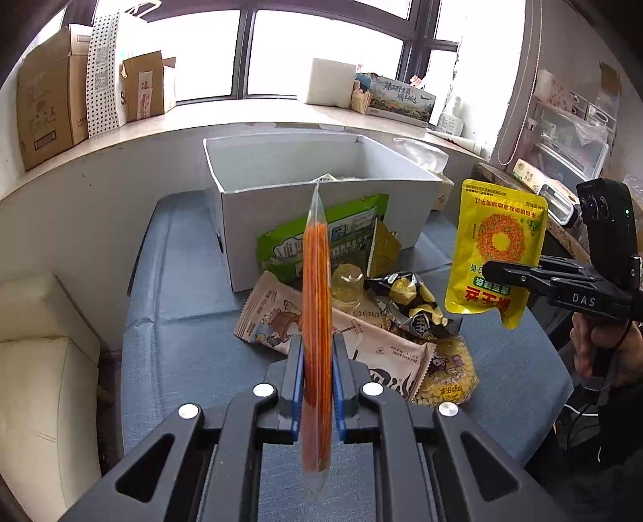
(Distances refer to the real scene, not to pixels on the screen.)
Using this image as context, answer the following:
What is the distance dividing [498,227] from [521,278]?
51 millimetres

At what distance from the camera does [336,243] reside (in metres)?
0.260

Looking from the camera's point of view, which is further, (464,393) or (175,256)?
(175,256)

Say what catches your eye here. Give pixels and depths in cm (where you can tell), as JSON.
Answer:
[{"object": "blue-grey table", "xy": [181, 329], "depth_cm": 21.9}, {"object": "white cushioned seat", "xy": [44, 361]}, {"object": "white open box", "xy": [288, 207], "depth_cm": 21.7}, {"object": "beige wrapper", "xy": [374, 349], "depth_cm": 20.5}, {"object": "corn bag", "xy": [450, 374], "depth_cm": 20.2}, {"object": "green bag", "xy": [346, 229], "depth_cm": 25.2}]

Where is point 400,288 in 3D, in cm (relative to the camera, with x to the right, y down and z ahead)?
(8.1, 1.0, 23.2)

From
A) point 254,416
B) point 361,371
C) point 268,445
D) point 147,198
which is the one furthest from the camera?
point 147,198

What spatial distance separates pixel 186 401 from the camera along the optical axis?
17.2cm

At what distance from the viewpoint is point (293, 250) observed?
0.776ft

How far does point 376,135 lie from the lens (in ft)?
1.521

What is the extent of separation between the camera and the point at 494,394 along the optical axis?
0.677ft

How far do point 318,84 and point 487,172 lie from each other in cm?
60.6

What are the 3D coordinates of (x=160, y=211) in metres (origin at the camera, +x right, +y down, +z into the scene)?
(-0.275, -0.116, 0.358)

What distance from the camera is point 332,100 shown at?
2.253ft

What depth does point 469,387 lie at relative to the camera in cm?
19.0

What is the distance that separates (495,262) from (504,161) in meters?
0.749

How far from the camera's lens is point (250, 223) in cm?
21.1

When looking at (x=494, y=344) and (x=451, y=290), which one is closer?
(x=451, y=290)

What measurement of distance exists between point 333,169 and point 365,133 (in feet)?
0.416
